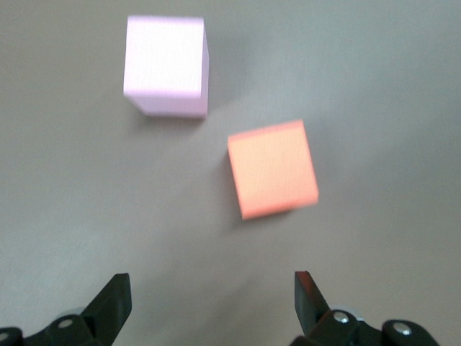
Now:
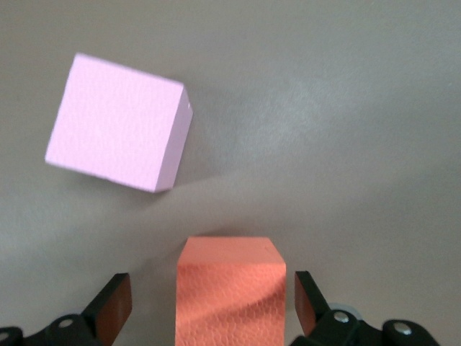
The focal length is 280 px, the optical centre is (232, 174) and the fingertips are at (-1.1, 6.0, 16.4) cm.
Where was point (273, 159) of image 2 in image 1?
[276, 78]
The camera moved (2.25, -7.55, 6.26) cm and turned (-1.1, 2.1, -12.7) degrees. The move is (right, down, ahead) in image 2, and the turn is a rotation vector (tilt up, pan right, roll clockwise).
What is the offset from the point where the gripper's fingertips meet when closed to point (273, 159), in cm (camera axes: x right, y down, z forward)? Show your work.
Same point in image 1: (276, 78)
Lens distortion: small
Without the rotation = (276, 78) rotated by (1.1, -2.1, 12.7) degrees = (286, 84)
Parallax in y = 84 - 159 = -75 px
Pixels from centre = 84 - 174 = -90 px
Depth = (focal length * move down - pixels from centre * move ahead) / parallax = (280 * (-7.55) - (-90) * 6.26) / (-75) = (-2114 - (-563.4)) / (-75) = -1550.6 / (-75) = 20.7 cm
Right of the camera = (x - centre x) * depth / focal length = (273 - 232) * 20.7 / 280 = 3.0 cm
Down from the camera = (y - centre y) * depth / focal length = (159 - 174) * 20.7 / 280 = -1.1 cm
From the fingertips = (right, down, depth) - fingertips = (3.0, -1.1, 20.7) - (-1.1, 6.0, 16.4) = (4.1, -7.1, 4.3) cm
Would the fingertips close on that exact spot? no
